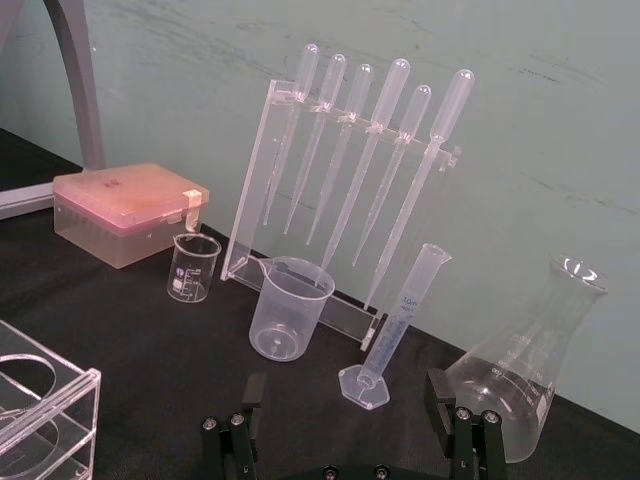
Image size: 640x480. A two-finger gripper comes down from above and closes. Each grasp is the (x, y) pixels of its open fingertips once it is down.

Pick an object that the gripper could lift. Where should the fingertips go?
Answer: [[166, 254], [220, 292]]

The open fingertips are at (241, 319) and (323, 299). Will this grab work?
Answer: No

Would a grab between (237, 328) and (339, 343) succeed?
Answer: No

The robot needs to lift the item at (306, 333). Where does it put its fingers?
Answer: [[238, 290], [335, 323]]

